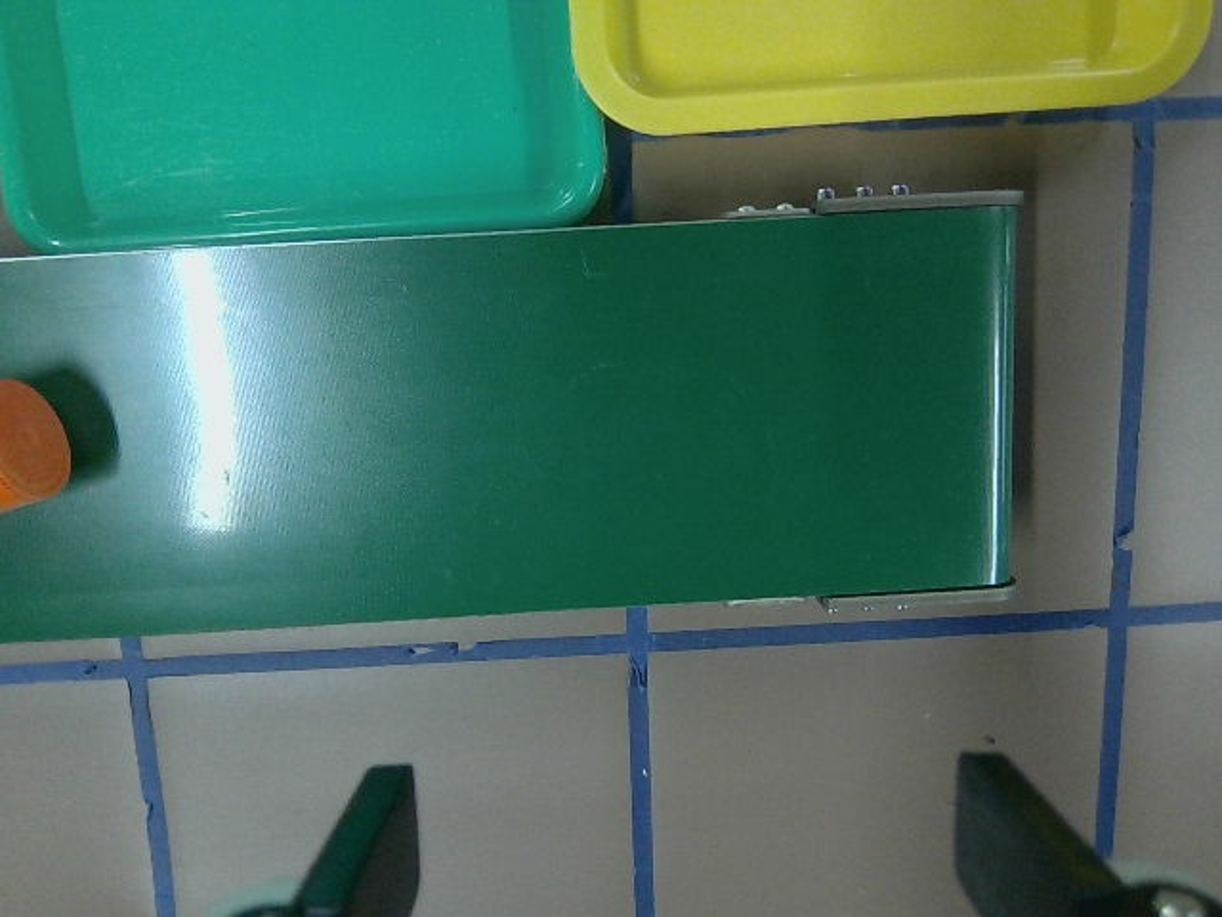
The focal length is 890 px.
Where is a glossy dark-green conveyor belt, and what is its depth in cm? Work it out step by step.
Pixel: (722, 409)
Edge pixels: (72, 446), (1010, 395)
Apparent size = √((1010 - 72)² + (446 - 395)²) = 939 px
Actual size ≈ 36.5 cm
Distance from the camera = focal length × actual size / apparent size = 890 × 36.5 / 939 = 34.6 cm
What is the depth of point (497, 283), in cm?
33.5
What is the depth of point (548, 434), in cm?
34.5
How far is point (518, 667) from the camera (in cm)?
43.4
